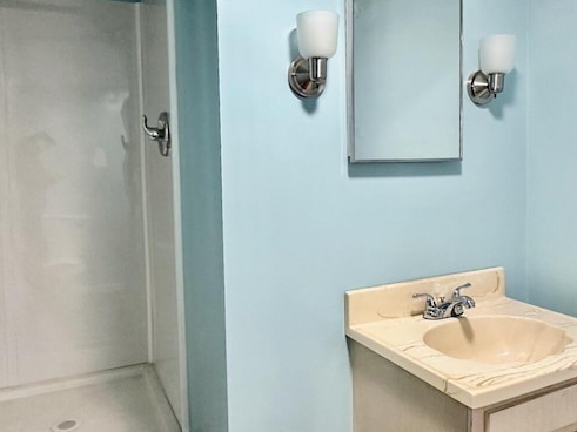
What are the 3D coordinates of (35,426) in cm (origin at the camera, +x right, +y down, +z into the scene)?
(-110, 92, 206)

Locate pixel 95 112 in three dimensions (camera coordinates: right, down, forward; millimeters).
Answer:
(-1027, -556, 2417)

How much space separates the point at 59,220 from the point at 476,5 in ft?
7.12

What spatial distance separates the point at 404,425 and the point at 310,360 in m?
0.31

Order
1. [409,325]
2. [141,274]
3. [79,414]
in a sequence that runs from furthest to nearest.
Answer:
1. [141,274]
2. [79,414]
3. [409,325]

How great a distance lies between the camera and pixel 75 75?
92.9 inches

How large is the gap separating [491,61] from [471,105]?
0.51 feet

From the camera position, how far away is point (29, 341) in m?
2.41

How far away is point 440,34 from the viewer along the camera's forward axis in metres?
1.48

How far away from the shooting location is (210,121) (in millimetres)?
1317

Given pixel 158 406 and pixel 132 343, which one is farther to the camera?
pixel 132 343

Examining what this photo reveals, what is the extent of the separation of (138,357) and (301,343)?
5.21 feet

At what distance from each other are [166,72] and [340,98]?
84 cm

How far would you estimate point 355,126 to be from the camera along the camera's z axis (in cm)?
137

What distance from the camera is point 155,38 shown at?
2.04 m

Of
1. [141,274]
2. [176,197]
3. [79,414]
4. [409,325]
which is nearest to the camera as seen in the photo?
[409,325]

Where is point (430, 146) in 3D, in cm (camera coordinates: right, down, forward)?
(47, -23, 149)

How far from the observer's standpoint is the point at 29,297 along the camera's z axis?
7.84 ft

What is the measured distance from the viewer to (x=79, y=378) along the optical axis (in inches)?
97.0

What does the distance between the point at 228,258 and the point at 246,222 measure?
0.36ft

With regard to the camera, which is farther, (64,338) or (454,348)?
(64,338)

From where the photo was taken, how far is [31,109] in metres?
2.30
